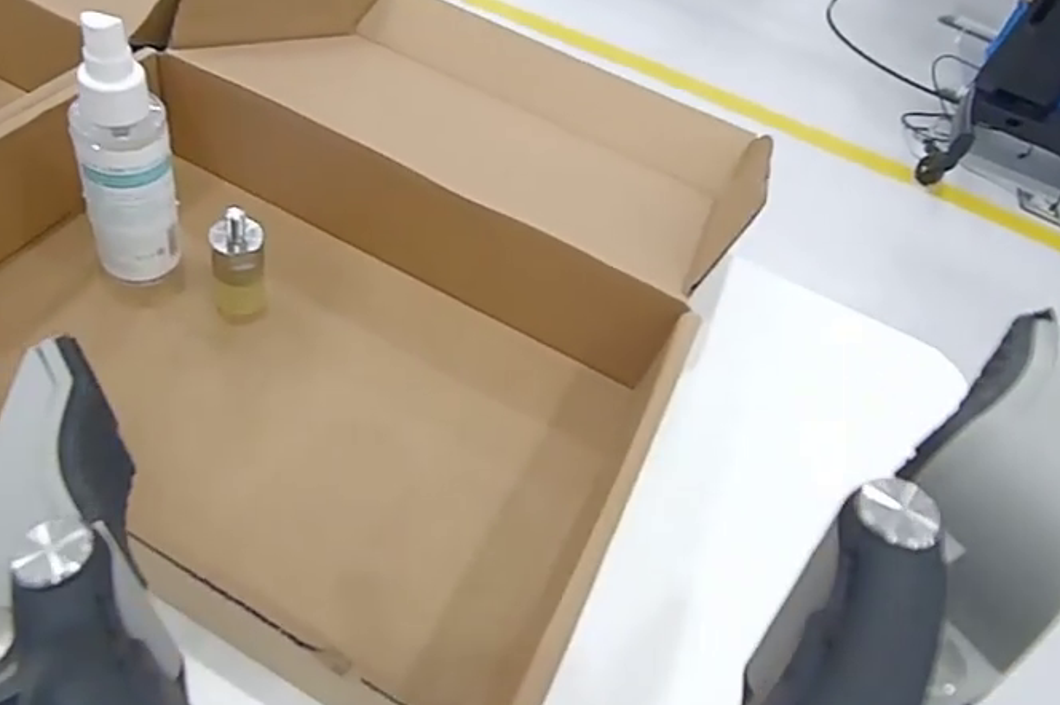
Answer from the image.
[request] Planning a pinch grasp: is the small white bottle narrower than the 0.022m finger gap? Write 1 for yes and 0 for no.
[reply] 0
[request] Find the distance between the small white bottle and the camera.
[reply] around 0.321m
